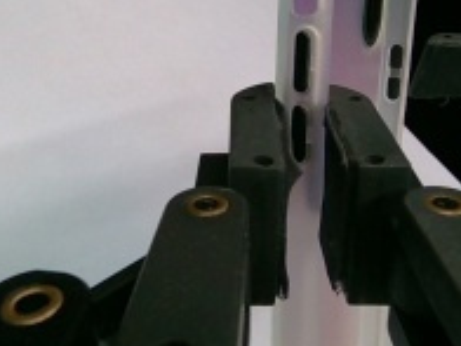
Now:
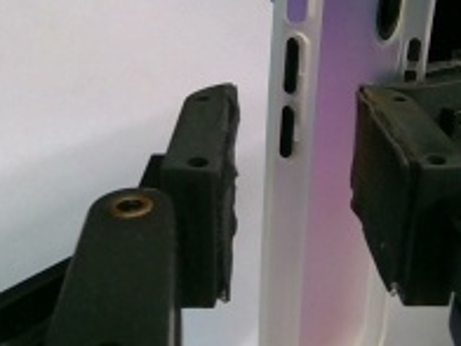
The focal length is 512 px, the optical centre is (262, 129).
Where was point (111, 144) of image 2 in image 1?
[149, 146]
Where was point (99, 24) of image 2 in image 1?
[140, 30]
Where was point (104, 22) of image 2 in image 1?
[144, 28]
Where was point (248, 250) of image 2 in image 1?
hidden
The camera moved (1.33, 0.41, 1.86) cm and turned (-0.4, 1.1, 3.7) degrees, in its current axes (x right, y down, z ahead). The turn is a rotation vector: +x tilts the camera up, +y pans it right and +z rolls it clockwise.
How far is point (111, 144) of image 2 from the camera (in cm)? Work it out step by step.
Match in image 1: (149, 146)
Lens distortion: small
With the camera's turn undone = (149, 146) rotated by (0.4, -1.1, -3.7) degrees = (140, 150)
Shift in x = 140 − 111 = 29 px
Pixels from centre = 140 − 262 = -122 px
Depth = (focal length × move right − pixels from centre × move ahead) / shift = (512 × 1.33 − (-122) × 1.86) / 29 = (680.96 − (-226.92)) / 29 = 907.88 / 29 = 31.3 cm
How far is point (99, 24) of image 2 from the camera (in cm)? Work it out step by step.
Match in image 1: (140, 30)
Lens distortion: small
With the camera's turn undone = (140, 30) rotated by (0.4, -1.1, -3.7) degrees = (123, 34)
Shift in x = 123 − 99 = 24 px
Pixels from centre = 123 − 262 = -139 px
Depth = (focal length × move right − pixels from centre × move ahead) / shift = (512 × 1.33 − (-139) × 1.86) / 24 = (680.96 − (-258.54)) / 24 = 939.5 / 24 = 39.1 cm
